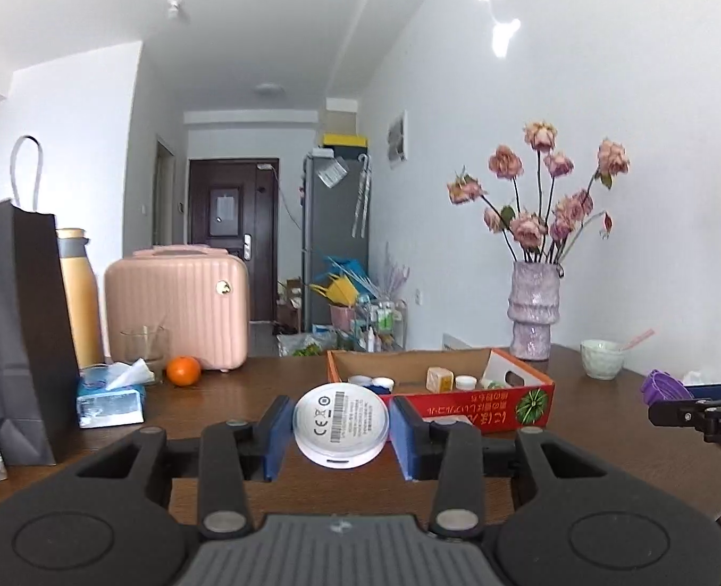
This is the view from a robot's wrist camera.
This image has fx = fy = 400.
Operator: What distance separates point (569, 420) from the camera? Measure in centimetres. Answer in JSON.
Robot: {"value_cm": 55.0}
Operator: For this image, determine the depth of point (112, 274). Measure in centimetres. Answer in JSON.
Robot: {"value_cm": 66.6}
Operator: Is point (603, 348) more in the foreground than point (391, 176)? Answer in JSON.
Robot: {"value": true}
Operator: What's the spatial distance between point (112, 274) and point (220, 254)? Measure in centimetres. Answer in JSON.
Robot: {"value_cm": 22.4}
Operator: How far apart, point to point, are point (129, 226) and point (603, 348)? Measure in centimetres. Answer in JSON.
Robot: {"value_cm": 306.1}
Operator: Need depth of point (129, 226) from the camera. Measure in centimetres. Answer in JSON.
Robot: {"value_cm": 266.3}
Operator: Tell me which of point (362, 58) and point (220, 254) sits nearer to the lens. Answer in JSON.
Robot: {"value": "point (220, 254)"}
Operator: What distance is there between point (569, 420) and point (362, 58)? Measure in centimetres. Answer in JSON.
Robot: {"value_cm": 318.7}
